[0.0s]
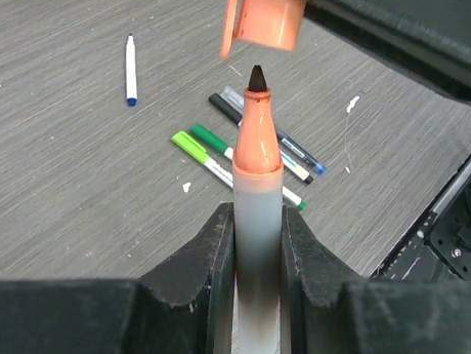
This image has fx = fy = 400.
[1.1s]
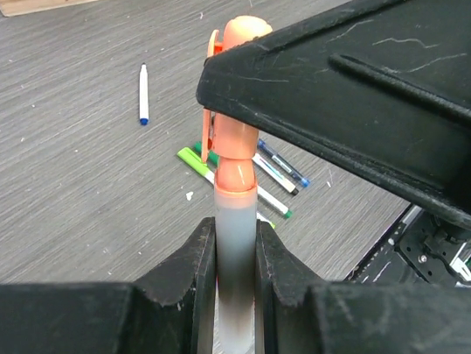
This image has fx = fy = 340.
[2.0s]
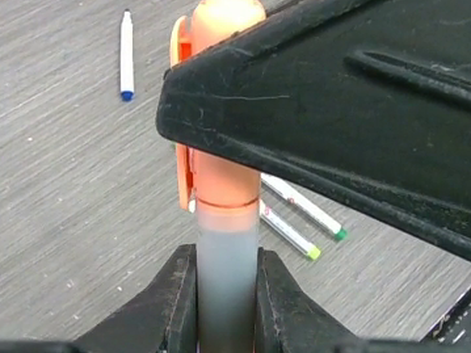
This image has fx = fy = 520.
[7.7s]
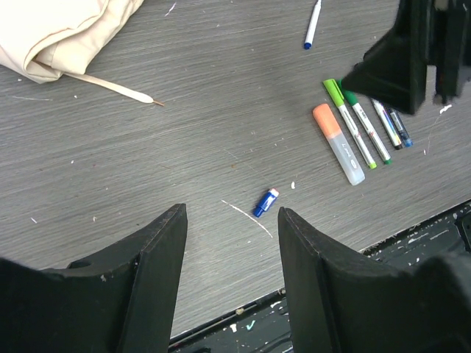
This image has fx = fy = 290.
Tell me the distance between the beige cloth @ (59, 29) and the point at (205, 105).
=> Looks like 16.3 cm.
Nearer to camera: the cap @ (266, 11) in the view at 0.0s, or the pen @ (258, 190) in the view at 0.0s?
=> The cap is closer.
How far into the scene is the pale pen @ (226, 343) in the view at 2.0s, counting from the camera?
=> About 12.2 cm from the camera.
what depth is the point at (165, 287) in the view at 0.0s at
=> Its depth is about 7.7 cm.
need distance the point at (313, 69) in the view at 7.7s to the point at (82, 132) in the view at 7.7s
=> About 31.0 cm, straight-line.
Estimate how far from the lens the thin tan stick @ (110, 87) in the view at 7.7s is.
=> 32.4 cm from the camera.
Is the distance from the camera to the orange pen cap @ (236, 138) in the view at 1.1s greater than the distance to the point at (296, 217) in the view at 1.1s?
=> No.
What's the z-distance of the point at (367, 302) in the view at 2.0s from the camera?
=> 39.6 cm, roughly.
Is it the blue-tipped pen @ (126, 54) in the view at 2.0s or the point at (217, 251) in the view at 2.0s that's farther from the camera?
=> The blue-tipped pen @ (126, 54) in the view at 2.0s sits farther back.
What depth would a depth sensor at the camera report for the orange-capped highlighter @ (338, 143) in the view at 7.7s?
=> Close to 38.4 cm.
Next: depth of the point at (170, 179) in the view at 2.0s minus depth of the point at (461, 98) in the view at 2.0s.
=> Approximately 31.4 cm.
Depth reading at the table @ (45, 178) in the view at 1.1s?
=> About 35.2 cm.
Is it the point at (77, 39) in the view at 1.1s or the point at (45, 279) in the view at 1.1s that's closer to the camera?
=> Going with the point at (45, 279) in the view at 1.1s.
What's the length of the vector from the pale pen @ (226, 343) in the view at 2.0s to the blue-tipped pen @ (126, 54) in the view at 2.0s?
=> Close to 34.3 cm.
